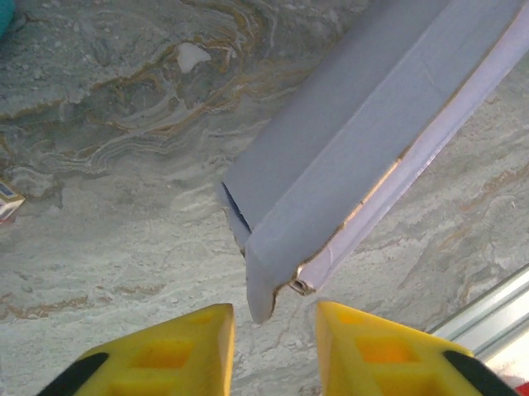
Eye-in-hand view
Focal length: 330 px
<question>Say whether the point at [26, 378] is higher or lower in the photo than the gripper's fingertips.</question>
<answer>lower</answer>
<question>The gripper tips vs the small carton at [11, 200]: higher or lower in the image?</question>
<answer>lower</answer>
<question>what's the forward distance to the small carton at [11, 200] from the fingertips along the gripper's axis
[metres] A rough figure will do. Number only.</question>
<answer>0.11</answer>
